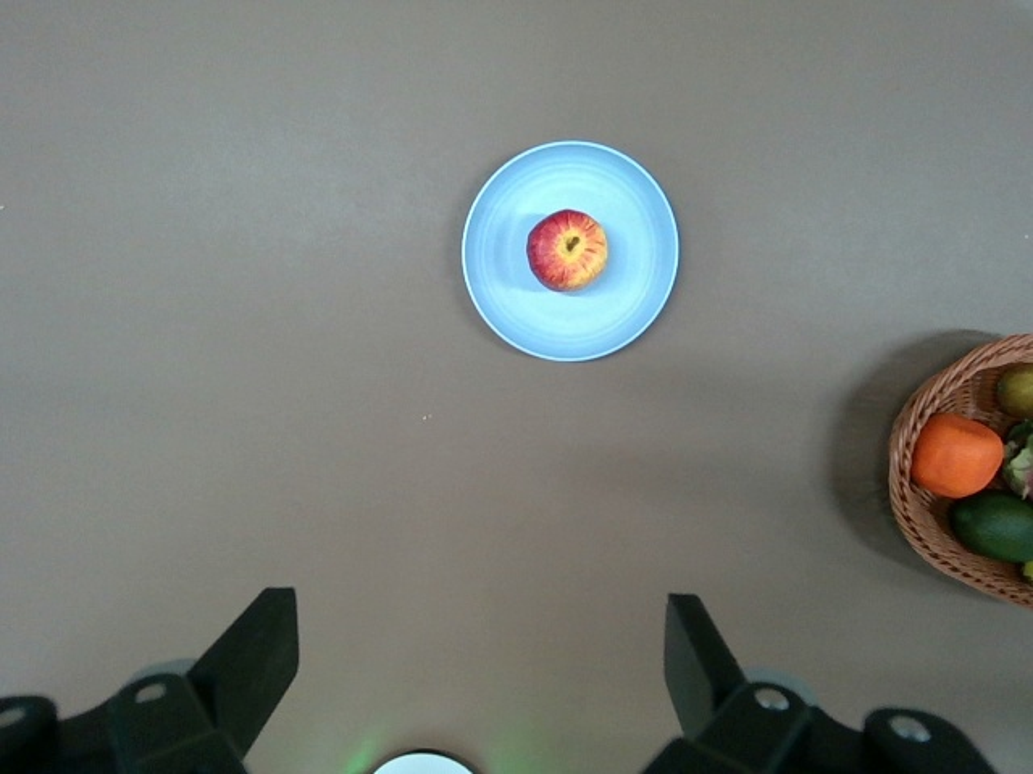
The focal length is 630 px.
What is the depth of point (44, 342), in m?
0.62
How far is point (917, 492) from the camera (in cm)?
60.0
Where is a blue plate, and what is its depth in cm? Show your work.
Location: (638, 308)
Endpoints: (492, 329), (647, 174)
Size in pixels = √((647 - 492)² + (329 - 174)²) = 219 px
Actual size ≈ 19.9 cm
Distance from the camera = focal length · actual size / size in pixels = 630 · 19.9 / 219 = 57.2 cm
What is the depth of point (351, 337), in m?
0.62
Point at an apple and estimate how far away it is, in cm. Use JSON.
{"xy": [565, 249], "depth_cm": 52.7}
